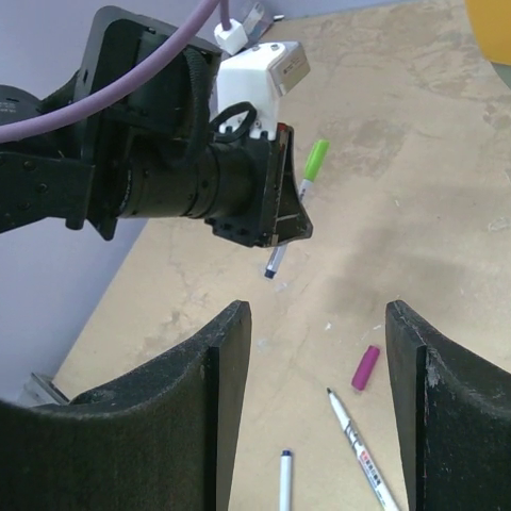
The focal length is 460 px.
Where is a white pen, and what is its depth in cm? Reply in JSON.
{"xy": [378, 484], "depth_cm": 37.2}
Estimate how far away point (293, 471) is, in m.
0.42
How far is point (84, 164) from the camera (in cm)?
24.5
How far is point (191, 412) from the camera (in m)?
0.08
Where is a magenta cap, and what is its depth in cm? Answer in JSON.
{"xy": [368, 361], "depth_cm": 42.3}
